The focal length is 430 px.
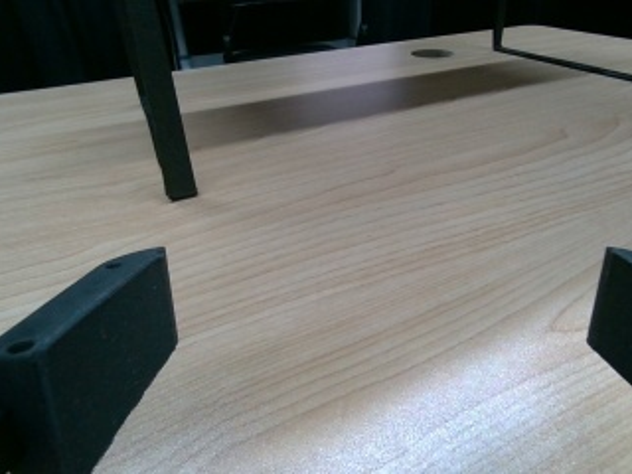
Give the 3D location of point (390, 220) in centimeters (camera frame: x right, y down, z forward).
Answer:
(4.8, -1.1, 27.6)

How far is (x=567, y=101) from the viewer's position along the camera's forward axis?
17.36 inches

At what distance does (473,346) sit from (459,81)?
1.397ft

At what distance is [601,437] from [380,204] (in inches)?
7.20

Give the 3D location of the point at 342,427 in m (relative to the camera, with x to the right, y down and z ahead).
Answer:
(0.010, 0.072, 0.160)

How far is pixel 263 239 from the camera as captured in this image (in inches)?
10.50

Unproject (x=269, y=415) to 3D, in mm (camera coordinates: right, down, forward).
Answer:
(-18, 69, 167)

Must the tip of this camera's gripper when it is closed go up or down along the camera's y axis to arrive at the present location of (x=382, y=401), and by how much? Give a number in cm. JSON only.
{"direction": "down", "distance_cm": 5.8}

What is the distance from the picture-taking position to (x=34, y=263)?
26.0 centimetres

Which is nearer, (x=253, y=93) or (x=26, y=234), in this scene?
(x=26, y=234)

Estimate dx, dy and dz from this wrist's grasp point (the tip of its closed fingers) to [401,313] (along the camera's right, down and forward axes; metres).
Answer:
(0.027, 0.030, 0.095)

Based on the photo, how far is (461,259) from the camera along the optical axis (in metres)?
0.24

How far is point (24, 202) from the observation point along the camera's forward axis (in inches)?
12.73

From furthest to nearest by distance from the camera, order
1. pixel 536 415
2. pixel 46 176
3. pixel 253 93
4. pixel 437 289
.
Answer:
1. pixel 253 93
2. pixel 46 176
3. pixel 437 289
4. pixel 536 415

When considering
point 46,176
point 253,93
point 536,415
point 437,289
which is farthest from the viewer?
point 253,93

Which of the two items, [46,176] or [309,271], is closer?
[309,271]

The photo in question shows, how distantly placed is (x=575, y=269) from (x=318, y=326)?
0.470ft

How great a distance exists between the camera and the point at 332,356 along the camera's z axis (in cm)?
18.9

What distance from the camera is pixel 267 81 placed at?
558 mm

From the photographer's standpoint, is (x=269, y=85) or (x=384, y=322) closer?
(x=384, y=322)

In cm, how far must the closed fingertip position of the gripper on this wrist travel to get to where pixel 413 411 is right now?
8.0

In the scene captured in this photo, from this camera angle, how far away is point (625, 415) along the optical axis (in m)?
0.15

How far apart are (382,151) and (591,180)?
0.16m

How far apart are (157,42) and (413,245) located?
0.642ft

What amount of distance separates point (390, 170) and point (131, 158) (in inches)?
8.74

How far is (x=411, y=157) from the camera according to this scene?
0.35 metres

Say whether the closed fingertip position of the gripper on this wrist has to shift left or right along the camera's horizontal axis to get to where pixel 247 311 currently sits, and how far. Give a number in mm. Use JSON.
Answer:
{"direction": "left", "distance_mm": 49}
